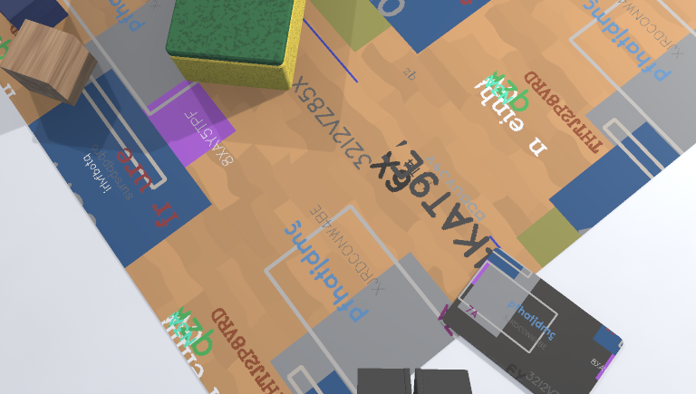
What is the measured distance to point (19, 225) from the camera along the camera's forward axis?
397mm

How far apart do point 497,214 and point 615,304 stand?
0.268 ft

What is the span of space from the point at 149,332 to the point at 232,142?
0.399ft

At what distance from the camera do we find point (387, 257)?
0.378 metres

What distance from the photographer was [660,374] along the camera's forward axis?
0.352 m

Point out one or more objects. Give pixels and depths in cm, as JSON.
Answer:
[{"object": "card", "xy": [533, 332], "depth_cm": 36.1}, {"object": "cube", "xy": [49, 62], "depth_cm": 38.8}, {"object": "sponge", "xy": [237, 32], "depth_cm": 37.8}]

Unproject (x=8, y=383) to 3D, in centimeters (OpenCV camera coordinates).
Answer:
(-19.1, 10.5, 37.2)

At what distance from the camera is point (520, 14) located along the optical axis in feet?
1.362

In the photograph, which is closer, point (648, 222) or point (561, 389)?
point (561, 389)

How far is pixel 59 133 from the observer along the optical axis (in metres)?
0.411

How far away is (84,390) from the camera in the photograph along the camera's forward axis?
36.8cm

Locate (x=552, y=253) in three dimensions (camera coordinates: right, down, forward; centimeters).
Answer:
(11.7, 3.2, 37.3)

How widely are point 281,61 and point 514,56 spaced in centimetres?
14.6

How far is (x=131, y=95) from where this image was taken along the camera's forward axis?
0.415m

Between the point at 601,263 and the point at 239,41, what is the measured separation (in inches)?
9.54

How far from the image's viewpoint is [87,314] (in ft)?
1.245
